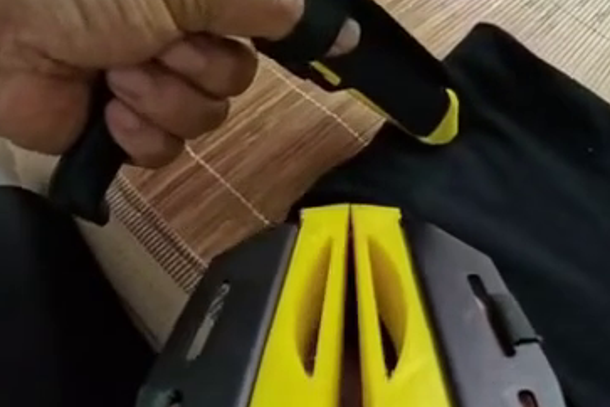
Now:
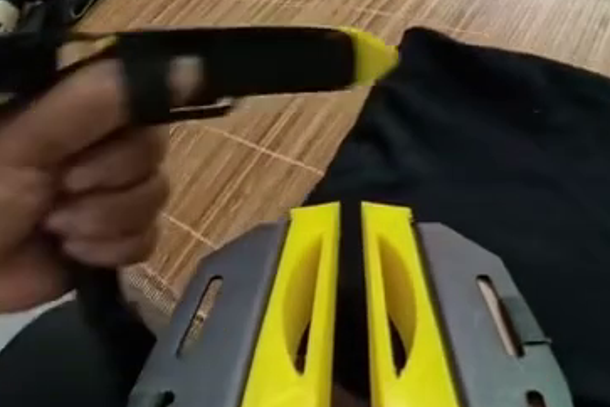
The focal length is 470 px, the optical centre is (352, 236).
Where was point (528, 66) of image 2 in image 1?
[592, 102]
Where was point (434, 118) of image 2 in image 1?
[496, 119]
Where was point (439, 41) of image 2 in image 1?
[516, 48]
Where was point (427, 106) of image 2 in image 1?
[486, 109]
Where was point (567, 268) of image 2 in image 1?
[599, 302]
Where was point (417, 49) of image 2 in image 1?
[488, 48]
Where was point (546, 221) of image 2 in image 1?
[587, 253]
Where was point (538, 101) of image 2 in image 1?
[594, 140]
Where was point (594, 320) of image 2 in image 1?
out of view
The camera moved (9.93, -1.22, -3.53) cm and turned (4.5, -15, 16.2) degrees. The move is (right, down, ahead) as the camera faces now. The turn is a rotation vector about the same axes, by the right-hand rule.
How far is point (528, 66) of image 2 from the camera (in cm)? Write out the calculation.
In image 1: (592, 102)
Lens distortion: too large to triangulate
Estimated depth ~ 30.6 cm
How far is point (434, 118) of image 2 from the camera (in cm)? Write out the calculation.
In image 1: (496, 119)
Lens distortion: too large to triangulate
Estimated depth ~ 32.7 cm
